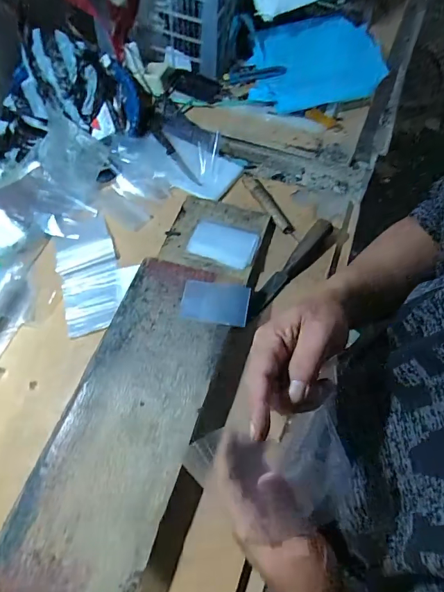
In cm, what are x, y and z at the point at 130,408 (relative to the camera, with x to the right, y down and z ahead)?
(-12.3, 15.1, 53.9)

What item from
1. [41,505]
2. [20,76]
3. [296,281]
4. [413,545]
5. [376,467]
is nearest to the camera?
[413,545]

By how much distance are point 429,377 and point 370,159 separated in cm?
65.0

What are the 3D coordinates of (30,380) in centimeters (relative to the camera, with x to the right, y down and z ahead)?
(-29.8, 13.1, 62.4)

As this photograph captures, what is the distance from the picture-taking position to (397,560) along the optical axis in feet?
0.959

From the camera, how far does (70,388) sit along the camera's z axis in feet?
2.067

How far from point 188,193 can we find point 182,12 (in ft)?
1.062

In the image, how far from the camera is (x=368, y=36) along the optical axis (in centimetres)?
94.1

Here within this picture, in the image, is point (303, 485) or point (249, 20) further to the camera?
point (249, 20)

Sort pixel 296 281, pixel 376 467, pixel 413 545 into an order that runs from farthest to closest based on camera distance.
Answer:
1. pixel 296 281
2. pixel 376 467
3. pixel 413 545

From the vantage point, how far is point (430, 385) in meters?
0.306

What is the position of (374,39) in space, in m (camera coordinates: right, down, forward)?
(0.364, -0.615, 0.960)

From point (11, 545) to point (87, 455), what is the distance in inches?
4.97

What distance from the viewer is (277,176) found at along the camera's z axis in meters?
0.819

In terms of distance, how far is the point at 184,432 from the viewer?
523mm

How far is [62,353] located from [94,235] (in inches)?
8.87

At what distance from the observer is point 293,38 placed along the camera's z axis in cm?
82.9

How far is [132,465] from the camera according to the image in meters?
0.502

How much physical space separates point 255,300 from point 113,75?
0.543 meters

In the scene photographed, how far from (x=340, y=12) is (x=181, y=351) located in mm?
809

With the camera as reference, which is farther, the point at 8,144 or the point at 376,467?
the point at 8,144

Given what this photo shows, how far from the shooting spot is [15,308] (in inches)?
26.22
